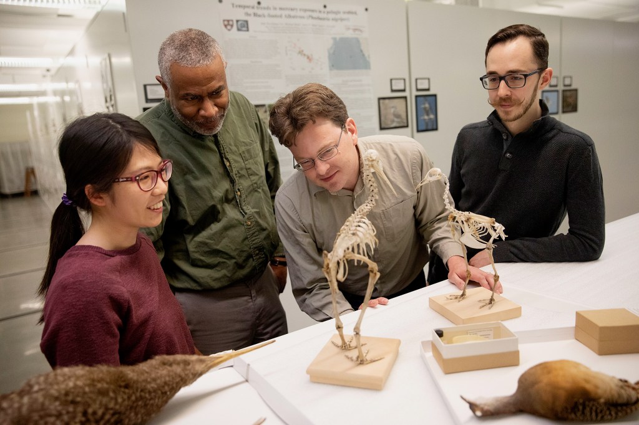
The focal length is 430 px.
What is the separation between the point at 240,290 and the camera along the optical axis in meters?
2.49

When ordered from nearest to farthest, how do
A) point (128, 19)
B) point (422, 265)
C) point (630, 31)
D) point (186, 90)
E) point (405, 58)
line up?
point (186, 90), point (422, 265), point (128, 19), point (405, 58), point (630, 31)

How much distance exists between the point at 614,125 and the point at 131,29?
7.88 metres

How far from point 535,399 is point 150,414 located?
98cm

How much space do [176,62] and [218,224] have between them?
84 cm

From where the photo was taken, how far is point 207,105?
210 centimetres

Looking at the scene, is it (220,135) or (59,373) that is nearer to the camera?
(59,373)

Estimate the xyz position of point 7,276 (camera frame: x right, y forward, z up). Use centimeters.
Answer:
(-414, 574, -86)

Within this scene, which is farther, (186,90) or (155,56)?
(155,56)

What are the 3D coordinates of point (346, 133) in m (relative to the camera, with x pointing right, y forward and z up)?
(0.13, 2.00, 0.37)

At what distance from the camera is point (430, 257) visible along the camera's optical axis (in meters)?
2.60

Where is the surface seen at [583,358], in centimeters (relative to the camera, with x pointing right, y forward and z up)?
(84, 137, -46)

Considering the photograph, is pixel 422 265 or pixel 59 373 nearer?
pixel 59 373

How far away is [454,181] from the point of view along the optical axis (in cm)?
279

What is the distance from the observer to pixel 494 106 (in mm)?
2410

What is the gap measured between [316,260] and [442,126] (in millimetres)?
3733

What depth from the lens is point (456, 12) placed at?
518cm

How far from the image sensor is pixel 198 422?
1.22 metres

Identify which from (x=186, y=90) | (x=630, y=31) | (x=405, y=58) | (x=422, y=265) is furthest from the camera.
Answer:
(x=630, y=31)

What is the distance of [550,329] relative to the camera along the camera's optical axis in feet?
4.88

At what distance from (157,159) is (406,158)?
1238mm

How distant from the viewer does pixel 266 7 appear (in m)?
3.83

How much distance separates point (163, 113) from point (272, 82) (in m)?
1.82
